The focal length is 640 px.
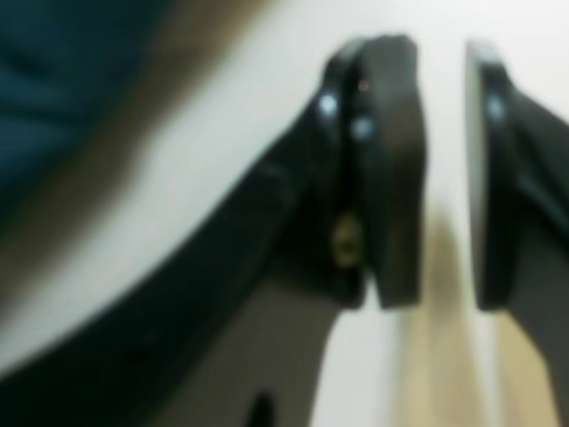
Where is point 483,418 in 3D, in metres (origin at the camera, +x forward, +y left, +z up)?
(0.128, -0.040, -0.041)

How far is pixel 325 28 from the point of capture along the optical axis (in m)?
0.14

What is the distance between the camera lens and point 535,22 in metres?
0.13

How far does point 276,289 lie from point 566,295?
1.34 inches

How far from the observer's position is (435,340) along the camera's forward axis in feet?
0.43

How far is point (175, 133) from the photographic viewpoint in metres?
0.15

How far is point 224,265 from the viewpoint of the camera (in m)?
0.07

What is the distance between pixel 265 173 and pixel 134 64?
79 millimetres

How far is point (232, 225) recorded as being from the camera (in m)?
0.08

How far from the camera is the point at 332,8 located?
0.14 metres

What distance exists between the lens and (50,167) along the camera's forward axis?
0.524ft

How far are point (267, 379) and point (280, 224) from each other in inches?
0.68

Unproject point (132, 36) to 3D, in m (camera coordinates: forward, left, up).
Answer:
(0.155, 0.034, 0.041)

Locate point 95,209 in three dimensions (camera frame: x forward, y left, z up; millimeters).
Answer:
(160, 41, 2)

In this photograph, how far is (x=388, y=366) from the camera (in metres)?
0.14

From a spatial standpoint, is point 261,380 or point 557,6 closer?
point 261,380

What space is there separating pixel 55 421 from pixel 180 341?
0.037 feet

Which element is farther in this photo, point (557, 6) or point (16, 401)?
point (557, 6)

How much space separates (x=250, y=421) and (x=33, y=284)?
10.5 cm

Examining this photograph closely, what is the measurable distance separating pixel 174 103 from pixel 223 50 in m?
0.02
